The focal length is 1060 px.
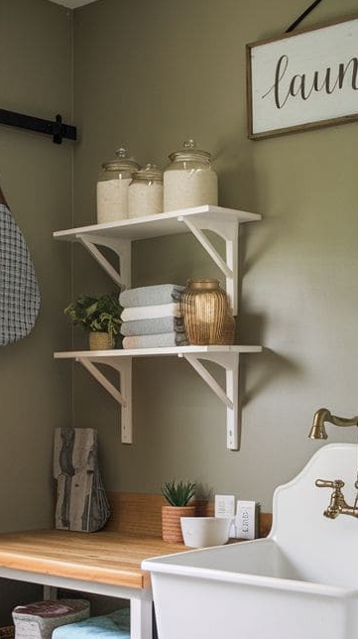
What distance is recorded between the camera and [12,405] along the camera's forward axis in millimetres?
3370

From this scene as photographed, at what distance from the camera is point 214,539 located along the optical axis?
2.78 meters

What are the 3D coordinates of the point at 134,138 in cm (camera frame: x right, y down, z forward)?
(-14, -56, 341)

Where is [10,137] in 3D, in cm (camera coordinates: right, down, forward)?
(-53, -57, 344)

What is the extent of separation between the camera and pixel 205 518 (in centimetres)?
282

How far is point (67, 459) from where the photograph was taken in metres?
3.41

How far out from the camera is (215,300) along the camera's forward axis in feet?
9.43

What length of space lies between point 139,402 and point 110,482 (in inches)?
11.5

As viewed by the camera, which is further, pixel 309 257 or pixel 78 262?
pixel 78 262

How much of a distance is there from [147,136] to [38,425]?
3.21 feet

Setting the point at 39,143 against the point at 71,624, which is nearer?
the point at 71,624

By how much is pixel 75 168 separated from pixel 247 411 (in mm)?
1128

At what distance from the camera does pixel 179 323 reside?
2.95 m

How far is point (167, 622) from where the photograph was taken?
7.63ft

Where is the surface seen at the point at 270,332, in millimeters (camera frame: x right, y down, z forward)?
(252, 38, 2955)

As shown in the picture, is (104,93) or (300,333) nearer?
(300,333)

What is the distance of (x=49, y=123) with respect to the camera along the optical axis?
353 centimetres

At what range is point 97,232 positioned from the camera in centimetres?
324

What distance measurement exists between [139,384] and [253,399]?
472mm

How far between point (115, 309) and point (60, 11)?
108 cm

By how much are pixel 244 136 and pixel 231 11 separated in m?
0.36
